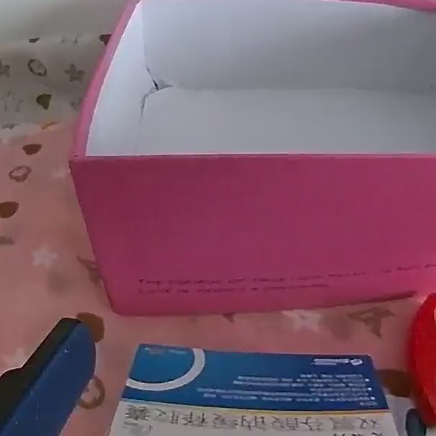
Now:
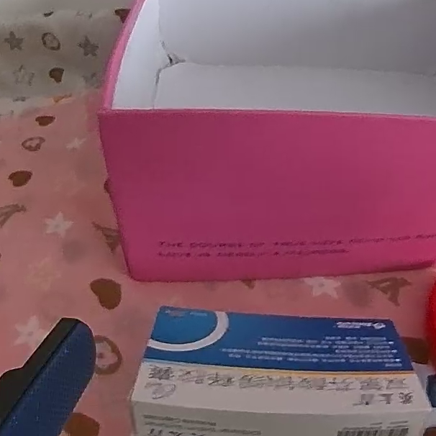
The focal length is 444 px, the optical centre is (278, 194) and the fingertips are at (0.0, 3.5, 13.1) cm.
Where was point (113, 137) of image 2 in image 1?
[87, 184]
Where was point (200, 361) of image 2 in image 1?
[176, 401]
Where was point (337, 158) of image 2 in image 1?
[313, 198]
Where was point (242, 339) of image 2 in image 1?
[218, 378]
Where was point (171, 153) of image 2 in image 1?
[143, 198]
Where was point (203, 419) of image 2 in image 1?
out of view
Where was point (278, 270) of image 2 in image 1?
[258, 305]
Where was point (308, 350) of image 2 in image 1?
[282, 389]
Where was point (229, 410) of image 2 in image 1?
out of view
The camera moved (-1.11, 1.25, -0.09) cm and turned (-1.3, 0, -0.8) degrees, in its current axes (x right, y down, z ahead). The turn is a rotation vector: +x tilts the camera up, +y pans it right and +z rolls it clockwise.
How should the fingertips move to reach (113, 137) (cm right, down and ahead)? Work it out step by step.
Same point in image 1: (87, 184)
Lens distortion: large, but it mostly cancels out here
Without the rotation = (87, 184) rotated by (1.3, 0, 0.8) degrees = (87, 171)
Parallax in y = 171 − 137 = 34 px
Pixels from centre = 171 − 194 = -23 px
Depth = (focal length × move down − pixels from centre × move ahead) ÷ parallax = (444 × 1.25 − (-23) × (-0.09)) ÷ 34 = (555 − 2.07) ÷ 34 = 552.93 ÷ 34 = 16.3 cm
Right of the camera ≈ -6.4 cm
Down from the camera ≈ -2.2 cm
Offset = (right, down, depth) − fingertips = (-6.4, -2.2, 16.3) − (0.0, 3.5, 13.1) = (-6.4, -5.7, 3.2) cm
Between the fingers? no
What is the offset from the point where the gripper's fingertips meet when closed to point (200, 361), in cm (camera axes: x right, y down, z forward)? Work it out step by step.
Same point in image 1: (176, 401)
Lens distortion: too large to triangulate
Depth by eye ≈ 15.9 cm
Right of the camera ≈ -2.9 cm
Down from the camera ≈ 6.4 cm
Offset = (right, down, depth) − fingertips = (-2.9, 6.4, 15.9) − (0.0, 3.5, 13.1) = (-2.9, 2.9, 2.8) cm
Between the fingers? no
